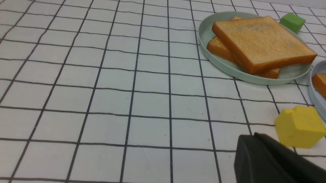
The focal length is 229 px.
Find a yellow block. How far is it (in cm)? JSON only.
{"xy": [300, 127], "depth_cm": 24.1}
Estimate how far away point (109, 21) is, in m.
0.389
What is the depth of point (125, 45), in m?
0.351
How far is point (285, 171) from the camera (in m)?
0.087
